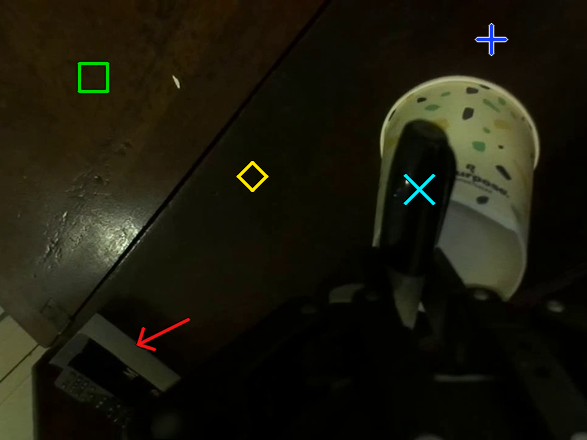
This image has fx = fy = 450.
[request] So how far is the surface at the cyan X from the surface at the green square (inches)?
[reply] 11in
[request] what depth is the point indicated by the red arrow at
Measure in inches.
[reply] 19in
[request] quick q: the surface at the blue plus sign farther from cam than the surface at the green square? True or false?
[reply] false
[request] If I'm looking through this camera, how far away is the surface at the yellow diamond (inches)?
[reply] 13in
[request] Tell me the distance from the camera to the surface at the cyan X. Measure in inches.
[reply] 5in
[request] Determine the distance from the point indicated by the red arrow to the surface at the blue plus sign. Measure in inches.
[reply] 17in
